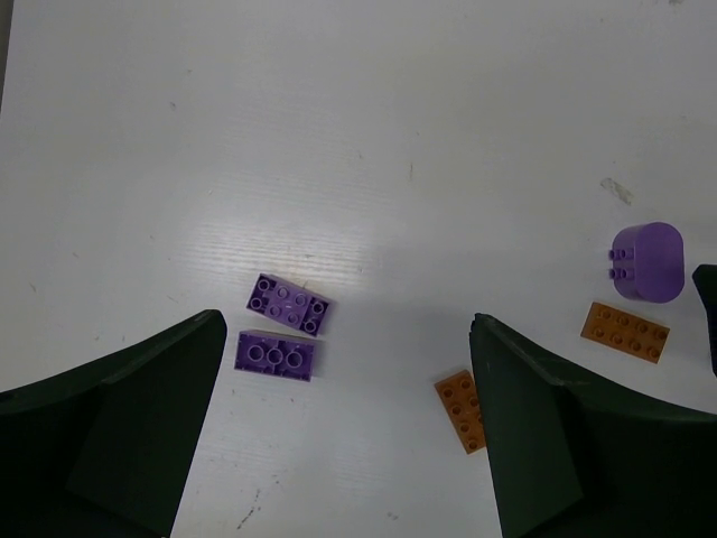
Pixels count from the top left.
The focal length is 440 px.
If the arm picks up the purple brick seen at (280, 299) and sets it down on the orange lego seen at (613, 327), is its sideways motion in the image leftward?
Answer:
No.
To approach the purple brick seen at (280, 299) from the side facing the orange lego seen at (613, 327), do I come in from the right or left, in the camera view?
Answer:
Right.
